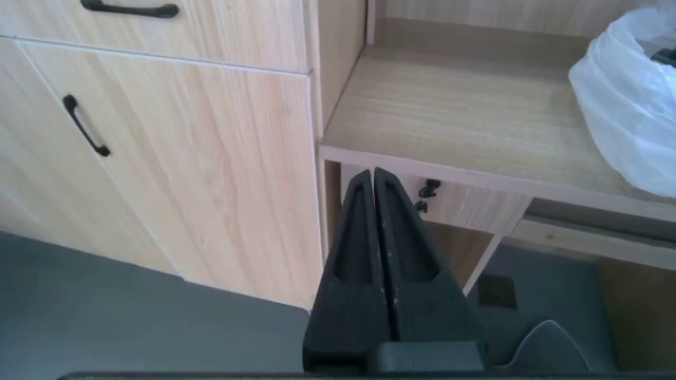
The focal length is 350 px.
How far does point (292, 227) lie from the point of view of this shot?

65.9 cm, roughly.

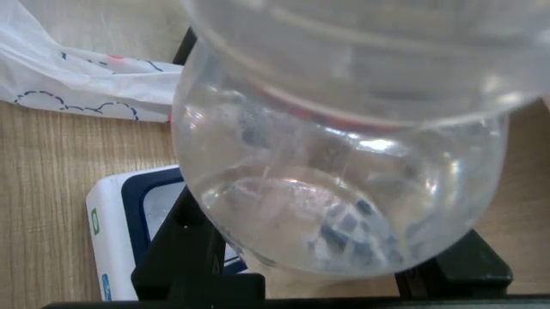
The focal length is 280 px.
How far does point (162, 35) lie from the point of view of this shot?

32.9 cm, roughly.

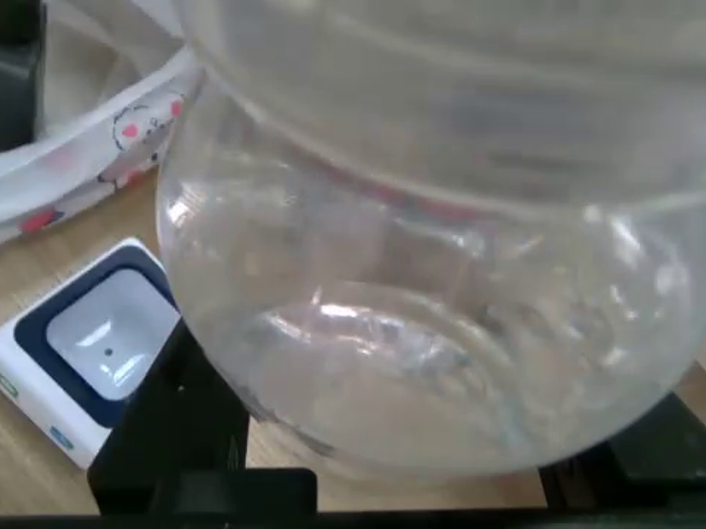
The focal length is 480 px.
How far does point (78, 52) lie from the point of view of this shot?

40.4 cm, roughly.

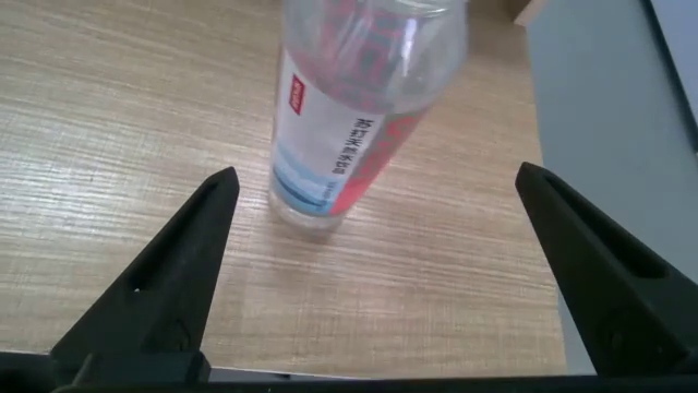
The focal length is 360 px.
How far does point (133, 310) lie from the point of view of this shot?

7.2 cm, roughly.

